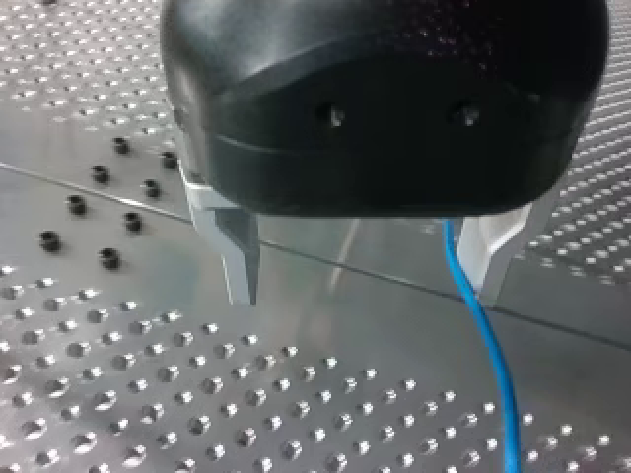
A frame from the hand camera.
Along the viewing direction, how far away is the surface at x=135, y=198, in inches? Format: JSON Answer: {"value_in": 13.4}
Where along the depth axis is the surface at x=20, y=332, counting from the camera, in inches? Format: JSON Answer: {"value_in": 10.3}
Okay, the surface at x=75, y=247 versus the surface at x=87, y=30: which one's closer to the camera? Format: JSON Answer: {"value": "surface at x=75, y=247"}
